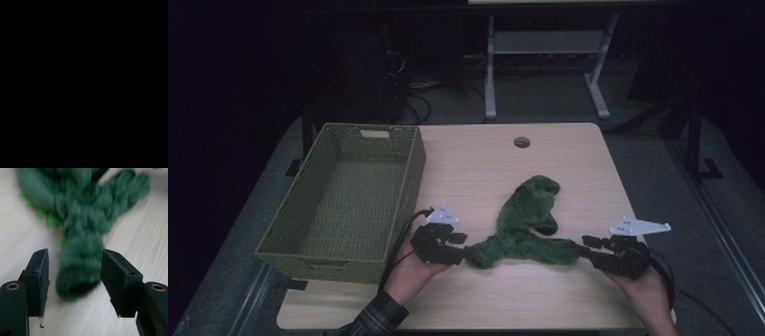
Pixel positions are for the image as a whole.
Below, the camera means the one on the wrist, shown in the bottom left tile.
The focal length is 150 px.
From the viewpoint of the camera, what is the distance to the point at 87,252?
0.158m

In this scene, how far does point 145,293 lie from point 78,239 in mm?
101

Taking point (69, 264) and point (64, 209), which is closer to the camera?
point (69, 264)

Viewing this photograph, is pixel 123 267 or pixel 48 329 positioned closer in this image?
pixel 123 267

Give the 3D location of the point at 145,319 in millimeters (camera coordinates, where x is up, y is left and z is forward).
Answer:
(-31, -28, 73)

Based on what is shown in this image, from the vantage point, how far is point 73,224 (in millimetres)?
172

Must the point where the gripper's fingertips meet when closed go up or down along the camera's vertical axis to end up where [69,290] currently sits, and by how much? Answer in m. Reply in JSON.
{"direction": "down", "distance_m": 0.029}

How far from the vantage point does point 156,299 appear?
0.066 meters

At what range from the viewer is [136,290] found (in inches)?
3.10

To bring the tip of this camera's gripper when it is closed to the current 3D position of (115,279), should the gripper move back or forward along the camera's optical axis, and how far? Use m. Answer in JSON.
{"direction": "back", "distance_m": 0.026}

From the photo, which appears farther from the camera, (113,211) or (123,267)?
(113,211)

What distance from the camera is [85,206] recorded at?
0.190 m

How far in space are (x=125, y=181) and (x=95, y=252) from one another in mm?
135

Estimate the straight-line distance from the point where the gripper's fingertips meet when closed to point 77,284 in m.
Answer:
0.042

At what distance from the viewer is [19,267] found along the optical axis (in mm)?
159

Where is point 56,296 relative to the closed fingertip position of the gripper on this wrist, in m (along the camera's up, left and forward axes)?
(-0.039, 0.022, 0.045)

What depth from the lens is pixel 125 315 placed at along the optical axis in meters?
0.082

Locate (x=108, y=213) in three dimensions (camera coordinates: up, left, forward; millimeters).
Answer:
(50, -31, 203)

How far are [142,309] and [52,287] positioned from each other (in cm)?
10.5

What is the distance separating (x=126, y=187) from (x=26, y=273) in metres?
0.209

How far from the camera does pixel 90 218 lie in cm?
18.0

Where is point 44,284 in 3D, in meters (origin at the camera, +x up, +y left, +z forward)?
(-0.018, 0.022, 0.084)

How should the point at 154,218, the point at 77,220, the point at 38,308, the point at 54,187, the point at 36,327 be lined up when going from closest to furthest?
1. the point at 38,308
2. the point at 36,327
3. the point at 77,220
4. the point at 54,187
5. the point at 154,218

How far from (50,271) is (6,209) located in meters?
0.103

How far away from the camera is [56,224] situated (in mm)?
201

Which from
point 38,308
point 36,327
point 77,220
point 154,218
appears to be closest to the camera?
point 38,308

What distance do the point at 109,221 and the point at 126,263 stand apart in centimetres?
12.1
